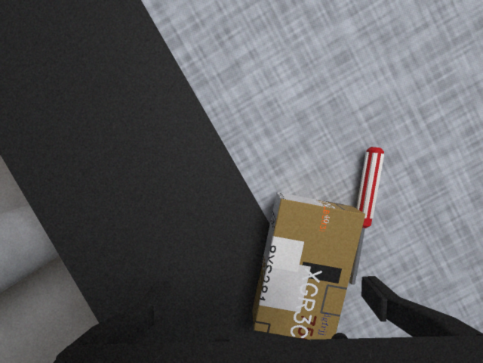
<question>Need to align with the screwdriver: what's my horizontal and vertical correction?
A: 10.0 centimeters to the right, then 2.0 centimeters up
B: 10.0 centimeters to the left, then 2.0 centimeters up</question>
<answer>A: 10.0 centimeters to the right, then 2.0 centimeters up</answer>
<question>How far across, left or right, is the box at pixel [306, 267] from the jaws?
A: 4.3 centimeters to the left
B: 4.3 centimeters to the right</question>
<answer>B: 4.3 centimeters to the right</answer>
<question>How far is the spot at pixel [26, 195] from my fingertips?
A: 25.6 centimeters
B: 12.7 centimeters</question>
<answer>A: 25.6 centimeters</answer>
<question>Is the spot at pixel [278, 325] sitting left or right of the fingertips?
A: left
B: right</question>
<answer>B: right</answer>
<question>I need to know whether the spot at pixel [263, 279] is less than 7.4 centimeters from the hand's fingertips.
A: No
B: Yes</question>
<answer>A: No</answer>
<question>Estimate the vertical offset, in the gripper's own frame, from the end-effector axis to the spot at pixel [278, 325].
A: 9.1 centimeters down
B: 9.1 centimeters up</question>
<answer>A: 9.1 centimeters down</answer>
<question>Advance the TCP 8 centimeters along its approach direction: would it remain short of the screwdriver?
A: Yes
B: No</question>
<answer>A: Yes</answer>
